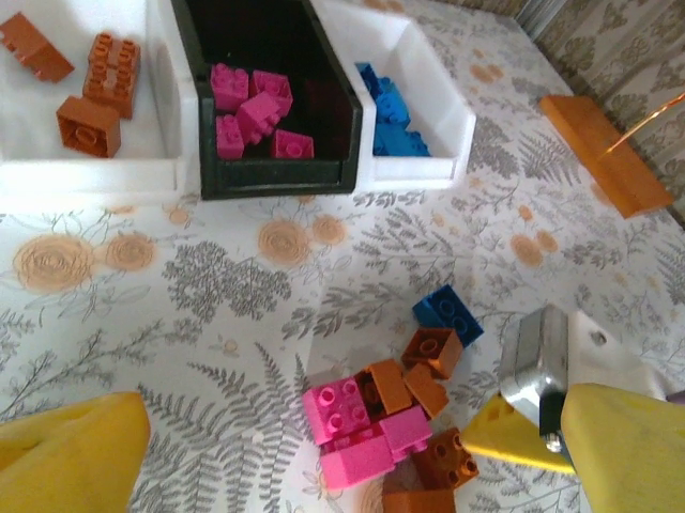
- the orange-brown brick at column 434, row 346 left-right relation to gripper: right
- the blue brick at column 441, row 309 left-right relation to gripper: right
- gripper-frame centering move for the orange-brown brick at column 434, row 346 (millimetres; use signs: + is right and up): (61, -119)
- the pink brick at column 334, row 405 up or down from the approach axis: down
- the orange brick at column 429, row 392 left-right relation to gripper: right
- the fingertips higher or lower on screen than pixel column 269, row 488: higher
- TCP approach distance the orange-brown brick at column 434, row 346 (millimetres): 175
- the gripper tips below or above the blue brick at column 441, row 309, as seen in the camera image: below
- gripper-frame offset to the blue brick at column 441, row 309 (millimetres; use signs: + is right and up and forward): (73, -109, 209)
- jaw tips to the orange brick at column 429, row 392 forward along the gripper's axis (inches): 5.3
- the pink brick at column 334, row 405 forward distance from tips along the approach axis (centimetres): 11.9
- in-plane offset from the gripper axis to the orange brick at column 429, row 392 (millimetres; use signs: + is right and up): (52, -125)
